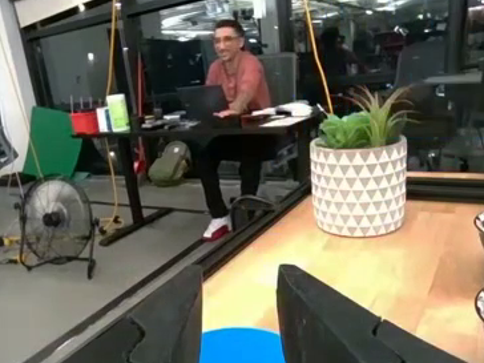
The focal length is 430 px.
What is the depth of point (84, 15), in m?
3.854
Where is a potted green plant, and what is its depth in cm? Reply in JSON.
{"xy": [361, 145], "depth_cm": 59.6}
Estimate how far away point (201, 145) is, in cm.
237.9
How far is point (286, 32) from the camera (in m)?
3.272
